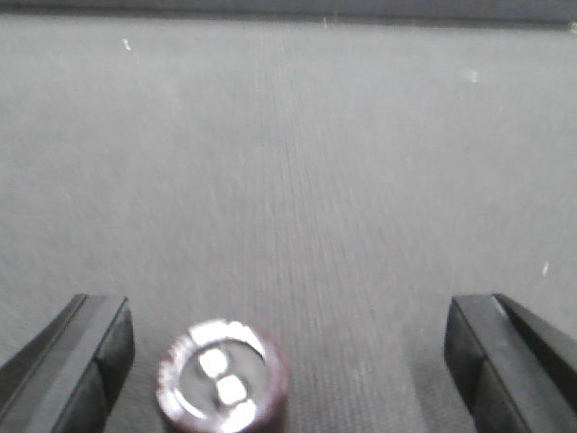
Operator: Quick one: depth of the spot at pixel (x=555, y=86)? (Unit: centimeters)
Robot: 39.1 cm.
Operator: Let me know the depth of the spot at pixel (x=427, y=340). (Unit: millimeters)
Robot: 167 mm.
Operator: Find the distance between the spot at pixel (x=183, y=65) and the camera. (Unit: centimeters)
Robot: 35.5 cm.
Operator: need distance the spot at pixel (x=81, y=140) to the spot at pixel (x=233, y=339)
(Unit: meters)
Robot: 0.188 m.
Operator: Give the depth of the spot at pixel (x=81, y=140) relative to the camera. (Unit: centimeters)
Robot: 25.5 cm.
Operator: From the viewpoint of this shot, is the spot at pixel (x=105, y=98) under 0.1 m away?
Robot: Nope.
